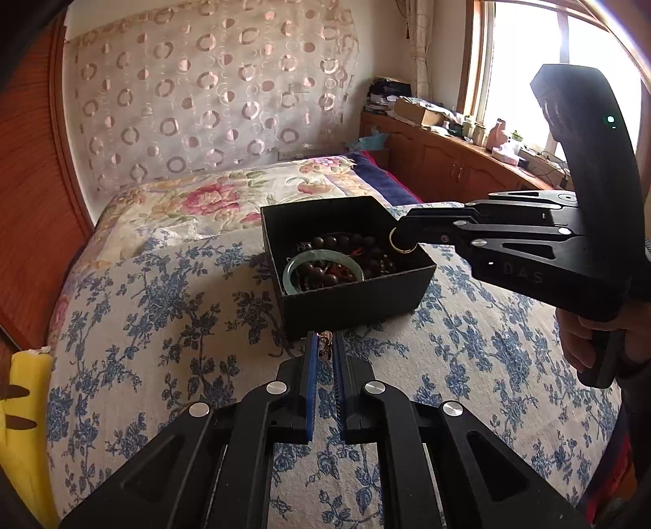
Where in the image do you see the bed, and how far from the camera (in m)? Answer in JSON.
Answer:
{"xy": [162, 293], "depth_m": 0.226}

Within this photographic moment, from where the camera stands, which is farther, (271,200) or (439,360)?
(271,200)

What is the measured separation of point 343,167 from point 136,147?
5.140 ft

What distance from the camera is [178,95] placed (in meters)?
1.21

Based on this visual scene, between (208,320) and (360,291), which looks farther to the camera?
(208,320)

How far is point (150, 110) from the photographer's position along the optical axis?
1170mm

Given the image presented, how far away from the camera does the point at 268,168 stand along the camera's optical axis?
3.889 ft

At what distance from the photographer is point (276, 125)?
170.8 cm

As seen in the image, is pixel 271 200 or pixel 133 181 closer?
pixel 271 200

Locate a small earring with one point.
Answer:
[325,341]

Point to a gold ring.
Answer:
[396,243]

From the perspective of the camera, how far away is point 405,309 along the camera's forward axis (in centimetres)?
22.1

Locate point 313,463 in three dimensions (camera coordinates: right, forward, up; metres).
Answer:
(-0.008, 0.131, -0.122)

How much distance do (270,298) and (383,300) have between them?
0.10 meters

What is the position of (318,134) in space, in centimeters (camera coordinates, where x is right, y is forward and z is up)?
(-5.6, 185.9, 120.1)

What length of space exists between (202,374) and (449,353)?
0.21 meters

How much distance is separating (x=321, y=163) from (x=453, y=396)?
1.33m

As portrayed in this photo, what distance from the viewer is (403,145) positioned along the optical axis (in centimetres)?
159.7

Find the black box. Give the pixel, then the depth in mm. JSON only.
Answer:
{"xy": [358, 301], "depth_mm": 188}

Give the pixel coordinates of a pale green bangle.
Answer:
(293,264)

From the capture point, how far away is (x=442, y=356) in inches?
7.66

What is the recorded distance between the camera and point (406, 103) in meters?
1.43
